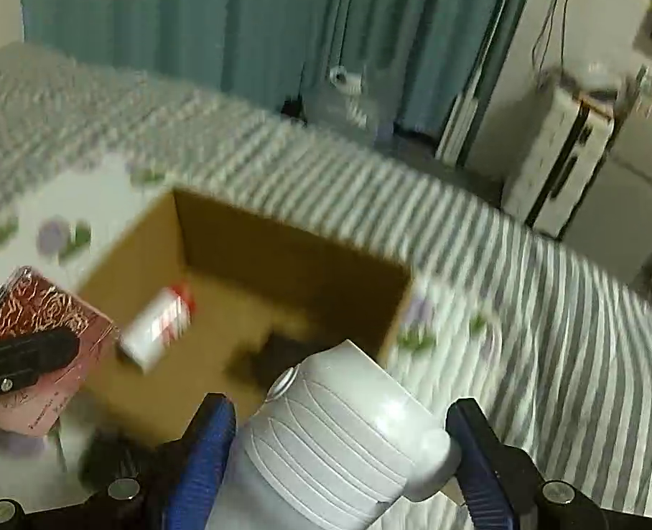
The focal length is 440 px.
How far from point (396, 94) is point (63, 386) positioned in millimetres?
2132

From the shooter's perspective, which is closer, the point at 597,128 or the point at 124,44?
the point at 124,44

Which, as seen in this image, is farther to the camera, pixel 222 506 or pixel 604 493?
pixel 604 493

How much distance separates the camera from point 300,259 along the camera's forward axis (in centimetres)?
36.3

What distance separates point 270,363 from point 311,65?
6.986 feet

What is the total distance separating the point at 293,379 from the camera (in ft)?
0.333

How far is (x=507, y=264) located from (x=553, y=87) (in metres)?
1.362

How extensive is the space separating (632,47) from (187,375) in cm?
201.5

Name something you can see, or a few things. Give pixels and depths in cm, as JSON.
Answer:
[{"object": "grey-white flask", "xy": [313, 474], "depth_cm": 8.7}, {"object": "flat red patterned case", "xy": [43, 319], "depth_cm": 15.3}, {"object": "red cap", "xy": [184, 297], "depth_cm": 37.8}, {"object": "open cardboard box", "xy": [148, 252], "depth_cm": 35.7}]

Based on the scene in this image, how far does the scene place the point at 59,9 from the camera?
83.6 centimetres

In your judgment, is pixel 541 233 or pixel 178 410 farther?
pixel 541 233

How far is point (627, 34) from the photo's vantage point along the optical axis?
1.359 m

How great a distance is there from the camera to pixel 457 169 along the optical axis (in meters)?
2.113

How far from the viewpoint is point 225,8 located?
4.481 ft

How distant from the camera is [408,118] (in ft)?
7.076

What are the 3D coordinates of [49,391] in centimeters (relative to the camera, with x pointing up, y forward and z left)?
(-5.3, 15.9, 12.0)

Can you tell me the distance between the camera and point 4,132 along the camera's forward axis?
19.07 inches

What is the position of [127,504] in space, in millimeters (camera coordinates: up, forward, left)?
(-44, 68, 37)
